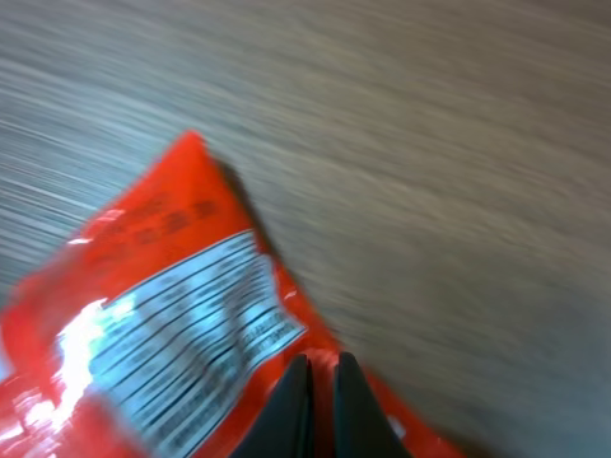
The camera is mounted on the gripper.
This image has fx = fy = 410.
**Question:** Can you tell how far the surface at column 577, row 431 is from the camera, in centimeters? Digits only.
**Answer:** 11.0

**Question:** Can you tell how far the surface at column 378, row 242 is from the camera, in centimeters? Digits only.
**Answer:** 12.2

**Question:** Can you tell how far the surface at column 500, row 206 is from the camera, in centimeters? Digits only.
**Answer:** 12.4

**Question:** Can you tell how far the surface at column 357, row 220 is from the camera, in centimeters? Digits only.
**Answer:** 12.3

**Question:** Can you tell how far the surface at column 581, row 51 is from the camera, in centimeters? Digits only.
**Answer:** 13.4

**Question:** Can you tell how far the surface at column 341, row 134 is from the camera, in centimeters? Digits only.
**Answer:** 12.9

